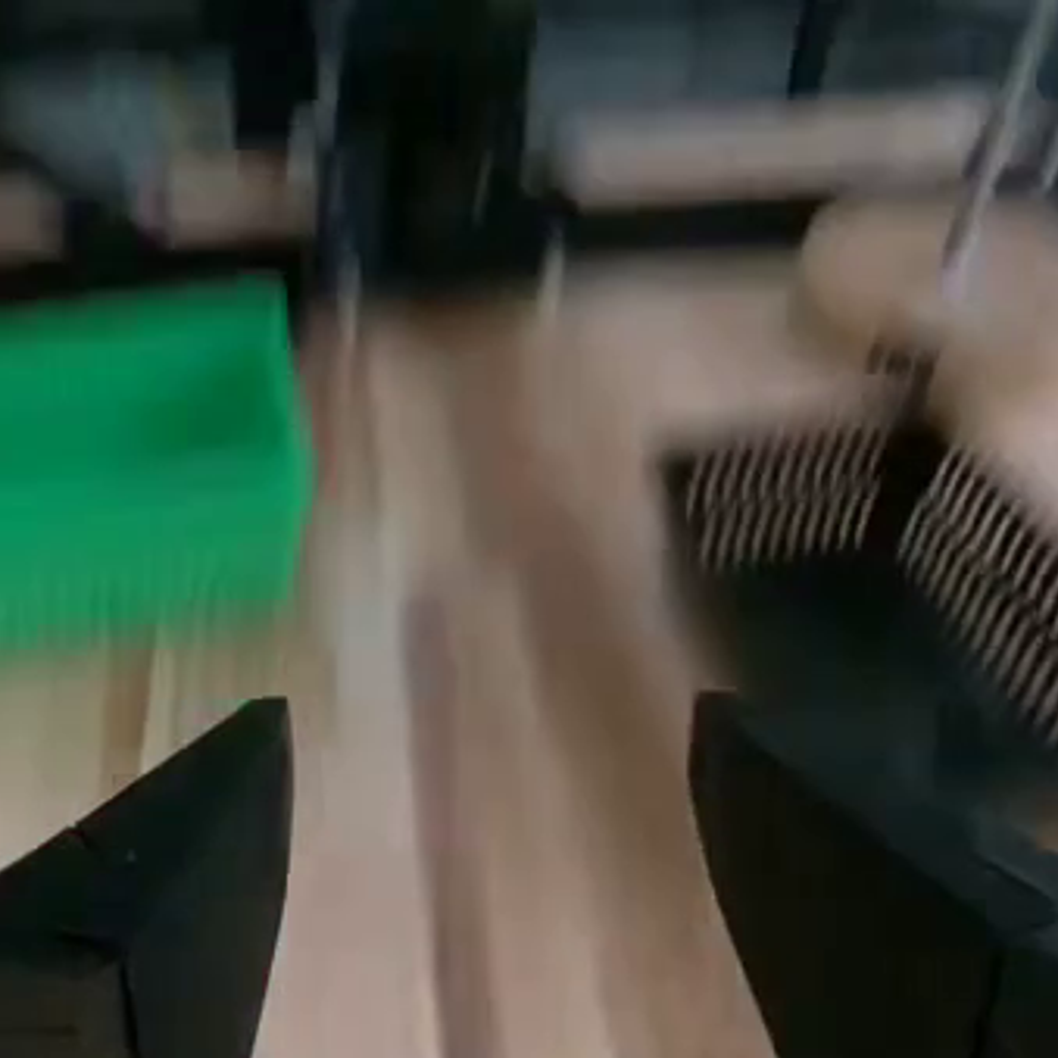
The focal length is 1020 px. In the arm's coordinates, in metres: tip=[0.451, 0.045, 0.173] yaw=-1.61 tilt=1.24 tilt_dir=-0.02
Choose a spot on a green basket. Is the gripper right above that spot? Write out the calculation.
Green basket: at (79, 454)
Spot straight below the gripper: below the picture
Gap right in the picture ≈ -0.150 m
Gap up in the picture ≈ 0.269 m
Picture right, in the arm's axes = (cos(yaw), sin(yaw)) = (cos(-1.61), sin(-1.61)) = (-0.039, -0.999)
Picture up, in the arm's axes = (-sin(yaw), cos(yaw)) = (0.999, -0.039)
Move = gap right · picture right + gap up · picture up = -0.150 · (-0.039, -0.999) + 0.269 · (0.999, -0.039) = (0.275, 0.139) m
Goal = tip + move = (0.451, 0.045) + (0.275, 0.139) = (0.726, 0.184) m
Length of the move = √(0.275² + 0.139²) = 0.308 m
Lined up (within 0.02 m)? 0.308 ≥ 0.02, so no
